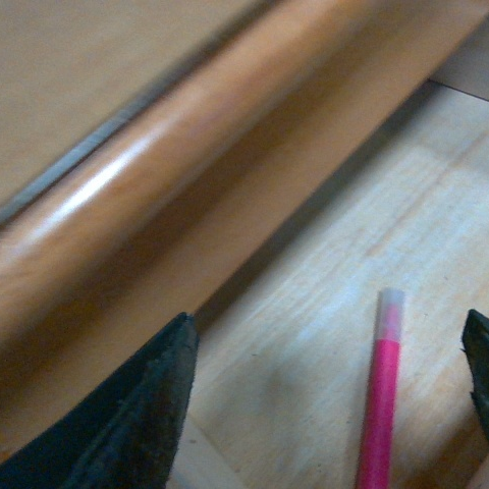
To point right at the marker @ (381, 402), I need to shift 4.9 cm right and 12.5 cm down.
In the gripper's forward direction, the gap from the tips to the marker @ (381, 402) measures 8.2 cm.
